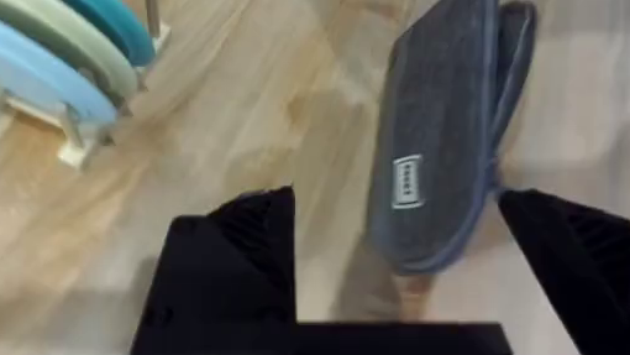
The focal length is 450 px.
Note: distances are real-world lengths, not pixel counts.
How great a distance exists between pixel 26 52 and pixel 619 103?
1.730 ft

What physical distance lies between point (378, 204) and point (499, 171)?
13.7 cm

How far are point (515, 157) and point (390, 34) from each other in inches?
6.26

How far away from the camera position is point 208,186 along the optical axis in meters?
0.318

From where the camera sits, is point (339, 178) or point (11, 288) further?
point (339, 178)

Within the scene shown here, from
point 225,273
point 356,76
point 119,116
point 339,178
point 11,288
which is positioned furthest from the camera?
point 356,76

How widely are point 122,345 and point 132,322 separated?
1.4 centimetres

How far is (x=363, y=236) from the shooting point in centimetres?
34.2

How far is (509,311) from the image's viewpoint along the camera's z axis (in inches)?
14.27

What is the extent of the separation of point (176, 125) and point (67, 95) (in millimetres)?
104

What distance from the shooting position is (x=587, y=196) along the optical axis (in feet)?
1.391

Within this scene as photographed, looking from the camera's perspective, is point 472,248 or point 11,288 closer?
point 11,288

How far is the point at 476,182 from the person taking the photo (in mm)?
278

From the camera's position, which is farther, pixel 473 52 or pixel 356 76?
pixel 356 76

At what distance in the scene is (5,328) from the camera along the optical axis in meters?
0.255

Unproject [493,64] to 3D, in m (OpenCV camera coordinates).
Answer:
(0.124, -0.079, 0.318)

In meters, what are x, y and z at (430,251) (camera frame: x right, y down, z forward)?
(0.076, 0.049, 0.303)

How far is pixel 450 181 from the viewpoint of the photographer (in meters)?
0.291

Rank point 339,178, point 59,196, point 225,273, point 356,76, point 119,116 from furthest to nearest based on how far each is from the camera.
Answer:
point 356,76 > point 339,178 > point 119,116 > point 59,196 > point 225,273

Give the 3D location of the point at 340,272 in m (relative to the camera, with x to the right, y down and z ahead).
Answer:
(0.018, 0.069, 0.328)

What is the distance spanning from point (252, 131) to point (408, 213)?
0.426 feet

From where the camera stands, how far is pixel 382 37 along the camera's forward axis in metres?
0.410

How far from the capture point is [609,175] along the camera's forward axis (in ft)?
1.447
